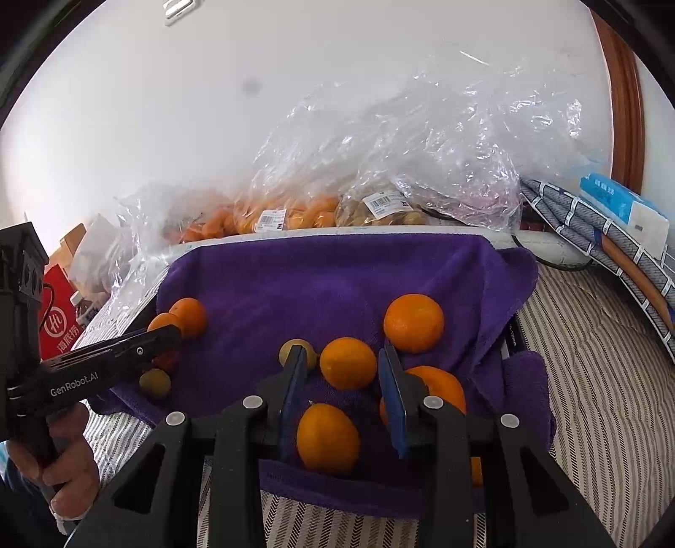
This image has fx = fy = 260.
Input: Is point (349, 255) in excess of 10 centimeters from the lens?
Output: yes
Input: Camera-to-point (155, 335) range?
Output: 14.5 centimeters
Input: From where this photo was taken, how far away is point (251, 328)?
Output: 21.1 centimeters
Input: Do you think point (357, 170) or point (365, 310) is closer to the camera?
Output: point (365, 310)
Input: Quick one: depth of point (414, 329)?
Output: 15.3 centimeters
